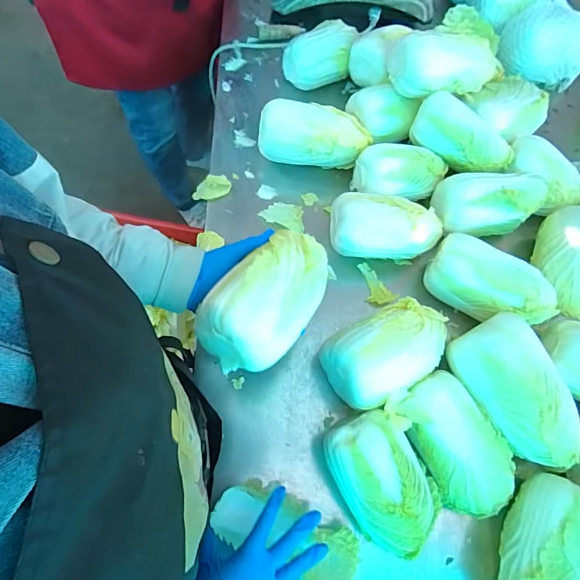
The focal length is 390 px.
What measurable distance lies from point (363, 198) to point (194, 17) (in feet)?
1.88

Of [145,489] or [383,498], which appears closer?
[145,489]

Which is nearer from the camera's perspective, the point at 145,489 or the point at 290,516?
the point at 145,489

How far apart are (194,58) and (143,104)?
0.649ft

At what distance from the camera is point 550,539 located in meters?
0.43

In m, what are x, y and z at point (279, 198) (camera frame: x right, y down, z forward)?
(-0.018, -0.153, 0.656)

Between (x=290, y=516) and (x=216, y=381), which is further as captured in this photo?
(x=216, y=381)

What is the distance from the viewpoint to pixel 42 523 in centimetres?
15.4

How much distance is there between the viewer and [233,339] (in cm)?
36.1

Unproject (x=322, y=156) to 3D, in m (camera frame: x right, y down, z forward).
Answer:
(0.051, -0.212, 0.626)

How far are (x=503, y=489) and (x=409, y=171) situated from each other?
446 mm

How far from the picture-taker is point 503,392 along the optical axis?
0.48m

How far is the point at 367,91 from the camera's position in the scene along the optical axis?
67.2cm

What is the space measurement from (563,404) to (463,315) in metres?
0.18

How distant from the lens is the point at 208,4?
2.641 feet

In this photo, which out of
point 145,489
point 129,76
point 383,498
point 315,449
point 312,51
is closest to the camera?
point 145,489

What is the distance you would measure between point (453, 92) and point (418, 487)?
1.890ft

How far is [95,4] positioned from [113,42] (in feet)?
0.25

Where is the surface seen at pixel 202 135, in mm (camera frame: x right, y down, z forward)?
(-290, -515, 1311)

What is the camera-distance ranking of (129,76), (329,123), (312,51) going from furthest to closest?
(129,76) > (312,51) > (329,123)

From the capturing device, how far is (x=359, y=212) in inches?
22.19

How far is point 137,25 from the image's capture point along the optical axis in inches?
30.10

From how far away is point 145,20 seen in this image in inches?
29.72
